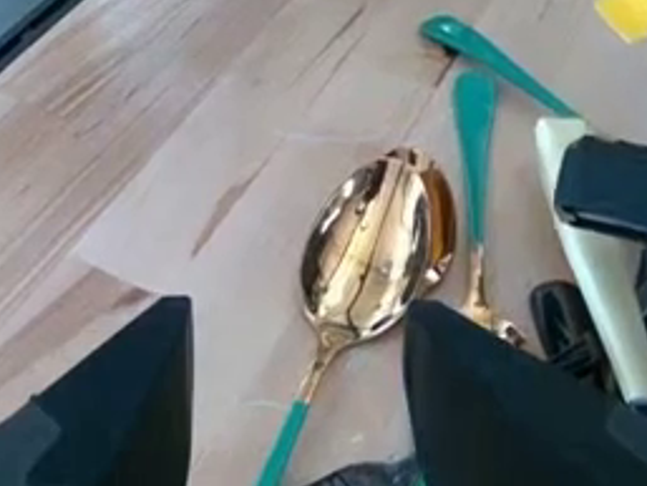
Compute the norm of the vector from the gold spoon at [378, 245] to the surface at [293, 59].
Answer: 133 mm
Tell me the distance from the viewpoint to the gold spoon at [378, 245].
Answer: 278 mm
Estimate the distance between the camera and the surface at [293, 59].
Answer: 375 mm
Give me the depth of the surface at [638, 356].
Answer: 265 mm
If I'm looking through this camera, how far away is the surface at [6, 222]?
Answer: 310 mm
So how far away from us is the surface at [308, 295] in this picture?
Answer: 278 mm
